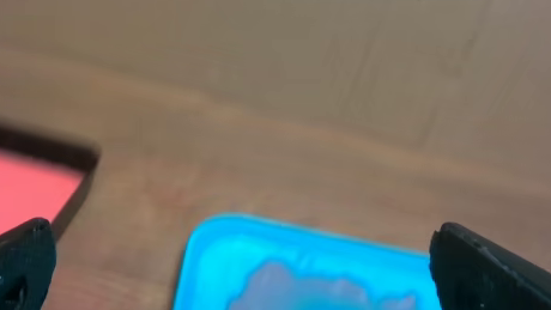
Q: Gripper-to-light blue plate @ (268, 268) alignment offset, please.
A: 2.2 centimetres right, 20.5 centimetres down
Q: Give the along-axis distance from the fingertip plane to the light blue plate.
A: 16.9 centimetres
